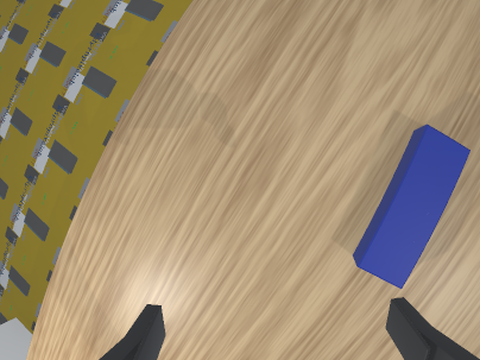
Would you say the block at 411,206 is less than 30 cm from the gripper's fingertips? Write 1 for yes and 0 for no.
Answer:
1
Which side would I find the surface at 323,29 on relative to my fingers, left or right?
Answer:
right
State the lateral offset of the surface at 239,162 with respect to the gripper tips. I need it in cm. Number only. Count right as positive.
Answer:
-2.1
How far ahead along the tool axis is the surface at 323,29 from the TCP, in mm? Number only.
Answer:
240
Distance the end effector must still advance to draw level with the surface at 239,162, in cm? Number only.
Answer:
23.6
